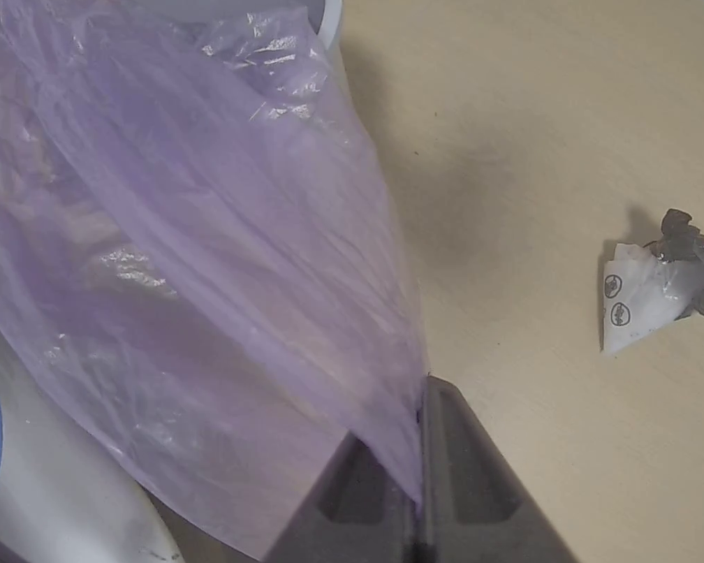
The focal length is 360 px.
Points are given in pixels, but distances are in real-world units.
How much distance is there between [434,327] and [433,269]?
61 mm

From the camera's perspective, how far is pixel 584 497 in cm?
31.7

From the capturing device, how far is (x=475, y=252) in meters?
0.369

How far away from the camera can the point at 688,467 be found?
29.0cm

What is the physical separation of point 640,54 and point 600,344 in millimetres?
414

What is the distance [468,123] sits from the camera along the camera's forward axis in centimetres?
38.6

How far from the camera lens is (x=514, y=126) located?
0.374m

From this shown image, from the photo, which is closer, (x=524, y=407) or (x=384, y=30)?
(x=524, y=407)

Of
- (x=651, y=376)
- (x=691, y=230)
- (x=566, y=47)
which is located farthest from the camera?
(x=566, y=47)

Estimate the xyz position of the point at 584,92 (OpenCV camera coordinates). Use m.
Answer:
(0.295, -0.231, 0.358)

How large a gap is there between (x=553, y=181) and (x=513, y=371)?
0.214m

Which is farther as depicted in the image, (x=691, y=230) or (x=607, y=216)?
(x=607, y=216)

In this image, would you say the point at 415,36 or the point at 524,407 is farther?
the point at 415,36

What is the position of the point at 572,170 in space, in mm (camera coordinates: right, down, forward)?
(253, -119, 354)

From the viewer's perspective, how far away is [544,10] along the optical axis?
382 mm

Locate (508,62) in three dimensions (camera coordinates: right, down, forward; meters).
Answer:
(0.202, -0.280, 0.384)

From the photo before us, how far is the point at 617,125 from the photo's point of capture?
1.132 feet

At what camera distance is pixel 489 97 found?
15.14 inches

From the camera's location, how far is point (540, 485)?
32.9cm

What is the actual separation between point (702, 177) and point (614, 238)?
0.168 m

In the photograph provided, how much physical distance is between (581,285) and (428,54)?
0.349 meters

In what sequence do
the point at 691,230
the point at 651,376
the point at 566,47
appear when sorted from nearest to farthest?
the point at 691,230, the point at 651,376, the point at 566,47

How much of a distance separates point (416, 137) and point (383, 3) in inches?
9.71
